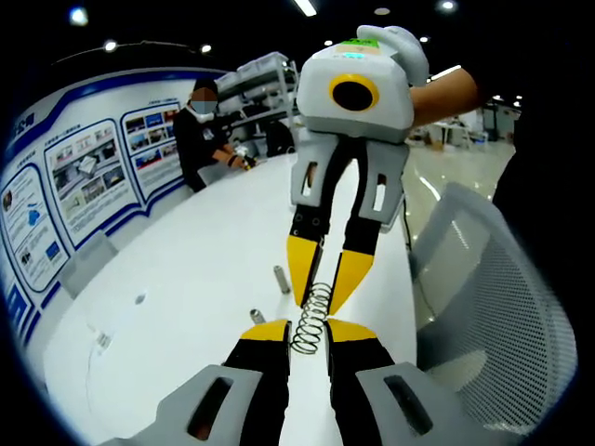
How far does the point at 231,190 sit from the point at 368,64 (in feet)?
3.394

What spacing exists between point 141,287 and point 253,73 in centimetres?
252.0

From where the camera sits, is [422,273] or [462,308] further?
[422,273]

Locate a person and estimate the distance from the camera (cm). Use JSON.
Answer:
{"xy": [200, 130], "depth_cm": 118.8}

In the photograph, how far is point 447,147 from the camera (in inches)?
158.89

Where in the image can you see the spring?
(311, 321)

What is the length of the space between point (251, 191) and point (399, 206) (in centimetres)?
85.7

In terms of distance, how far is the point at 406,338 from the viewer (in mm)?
208

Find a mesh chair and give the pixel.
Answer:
(502, 280)

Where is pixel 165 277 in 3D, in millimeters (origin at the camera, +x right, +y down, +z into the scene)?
(-375, 135, 430)

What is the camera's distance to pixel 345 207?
564 millimetres

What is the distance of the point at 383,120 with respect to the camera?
3.99 inches

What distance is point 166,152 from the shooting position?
1.886 meters

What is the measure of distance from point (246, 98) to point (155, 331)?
381.3 centimetres

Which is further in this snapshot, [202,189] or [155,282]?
[202,189]

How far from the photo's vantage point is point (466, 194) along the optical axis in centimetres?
21.7

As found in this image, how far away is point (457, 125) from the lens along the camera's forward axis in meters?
3.163

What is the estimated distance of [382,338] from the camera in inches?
8.63

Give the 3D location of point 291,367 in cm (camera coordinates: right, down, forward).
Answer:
(-1.6, 18.2, 21.0)

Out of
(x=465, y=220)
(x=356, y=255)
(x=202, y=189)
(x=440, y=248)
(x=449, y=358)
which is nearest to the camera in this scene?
(x=356, y=255)
